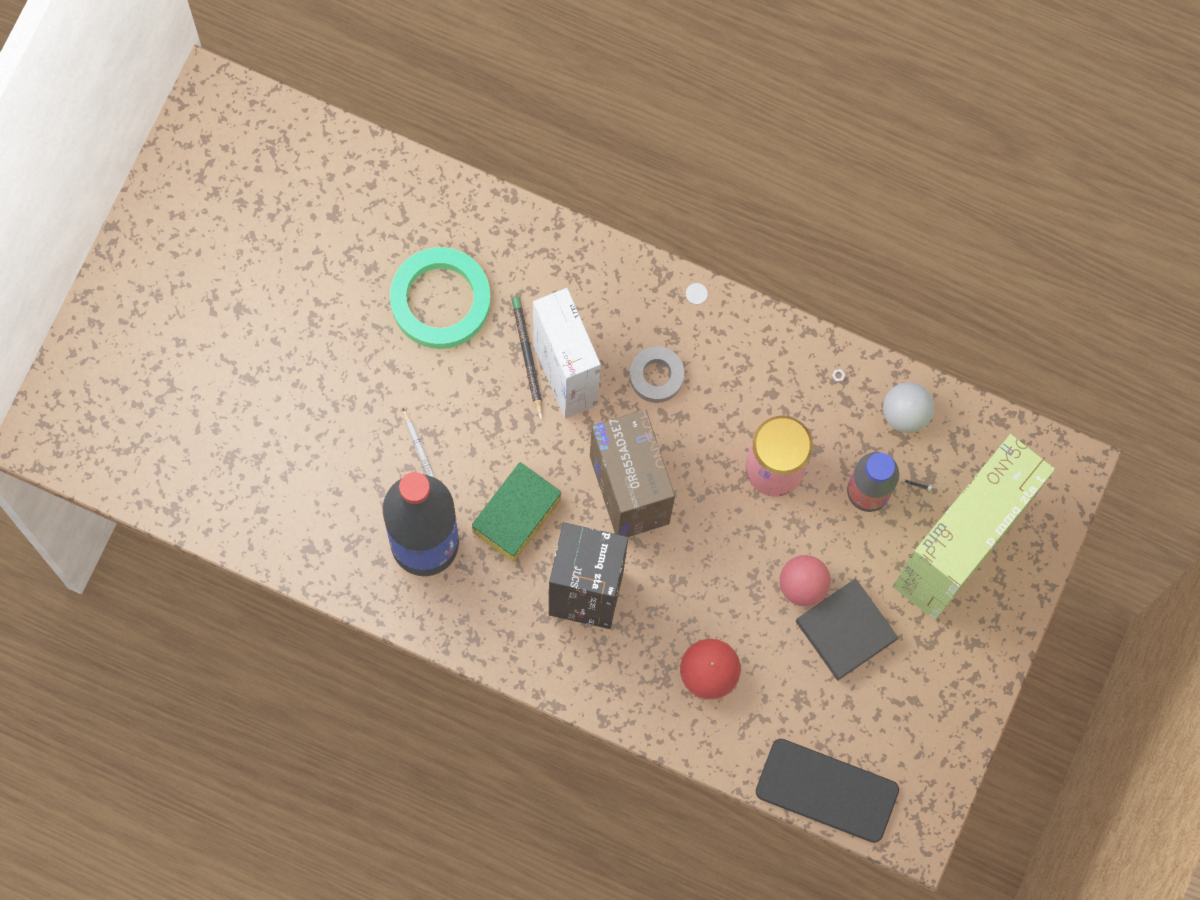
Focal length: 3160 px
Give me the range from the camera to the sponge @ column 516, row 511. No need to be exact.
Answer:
3.5 m
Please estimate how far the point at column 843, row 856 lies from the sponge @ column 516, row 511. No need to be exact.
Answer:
1.0 m
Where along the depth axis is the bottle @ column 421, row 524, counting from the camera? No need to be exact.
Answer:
3.3 m
